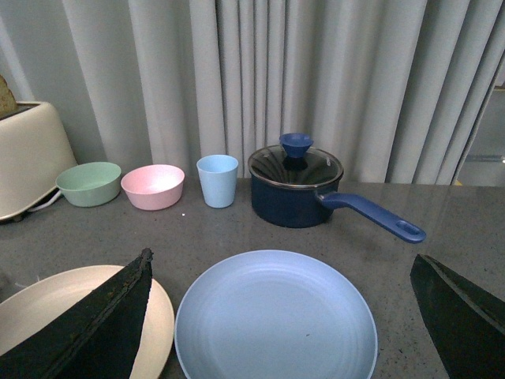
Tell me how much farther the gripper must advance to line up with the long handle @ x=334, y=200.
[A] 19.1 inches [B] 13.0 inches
[B] 13.0 inches

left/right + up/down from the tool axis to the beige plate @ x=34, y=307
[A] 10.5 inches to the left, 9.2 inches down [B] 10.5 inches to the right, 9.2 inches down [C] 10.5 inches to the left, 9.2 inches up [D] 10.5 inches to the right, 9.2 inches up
[A] 10.5 inches to the left, 9.2 inches down

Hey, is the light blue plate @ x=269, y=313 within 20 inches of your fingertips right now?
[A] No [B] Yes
[B] Yes

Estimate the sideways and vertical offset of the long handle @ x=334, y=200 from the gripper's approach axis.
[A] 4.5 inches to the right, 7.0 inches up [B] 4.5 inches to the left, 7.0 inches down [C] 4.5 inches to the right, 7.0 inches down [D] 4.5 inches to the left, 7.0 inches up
[C] 4.5 inches to the right, 7.0 inches down

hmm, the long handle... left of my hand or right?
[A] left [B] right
[B] right

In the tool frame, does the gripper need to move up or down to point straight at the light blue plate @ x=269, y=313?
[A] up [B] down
[B] down

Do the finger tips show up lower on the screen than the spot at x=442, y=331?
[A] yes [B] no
[B] no

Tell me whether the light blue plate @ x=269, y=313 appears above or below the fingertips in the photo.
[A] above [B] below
[B] below

